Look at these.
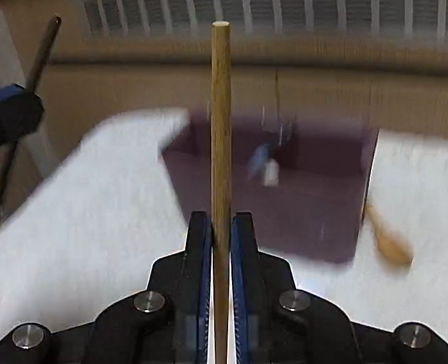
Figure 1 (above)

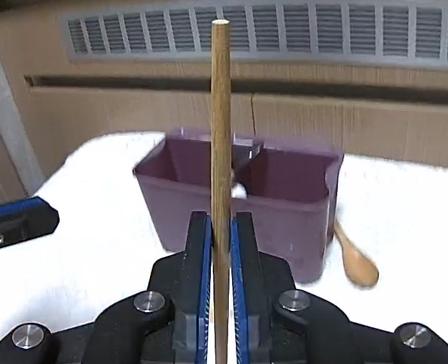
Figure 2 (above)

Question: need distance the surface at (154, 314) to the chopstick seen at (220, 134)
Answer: roughly 0.053 m

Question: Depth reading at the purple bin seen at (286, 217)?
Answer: 0.318 m or so.

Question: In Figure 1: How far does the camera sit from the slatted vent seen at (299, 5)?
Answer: 0.404 m from the camera.

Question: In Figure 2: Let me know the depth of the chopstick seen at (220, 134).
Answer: It's roughly 0.110 m from the lens.

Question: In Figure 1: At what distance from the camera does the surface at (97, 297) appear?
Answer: Its depth is about 0.368 m.

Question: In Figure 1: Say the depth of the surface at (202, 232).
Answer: Estimated at 0.115 m.

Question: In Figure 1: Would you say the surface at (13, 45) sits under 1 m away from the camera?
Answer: yes

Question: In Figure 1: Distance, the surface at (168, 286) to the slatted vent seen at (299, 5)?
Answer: My estimate is 0.392 m.

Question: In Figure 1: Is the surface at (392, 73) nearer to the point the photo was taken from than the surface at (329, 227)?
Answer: no

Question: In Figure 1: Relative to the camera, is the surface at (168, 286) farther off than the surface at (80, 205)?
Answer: no

